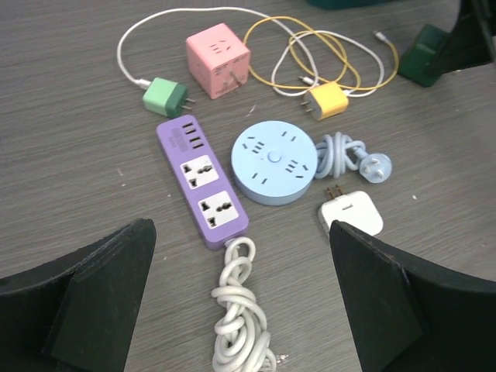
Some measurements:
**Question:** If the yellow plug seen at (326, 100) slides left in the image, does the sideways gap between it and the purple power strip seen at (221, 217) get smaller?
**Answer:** Yes

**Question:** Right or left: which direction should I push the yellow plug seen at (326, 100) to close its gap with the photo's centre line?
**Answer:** Left

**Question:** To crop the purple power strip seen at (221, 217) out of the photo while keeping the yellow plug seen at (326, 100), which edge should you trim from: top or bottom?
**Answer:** Bottom

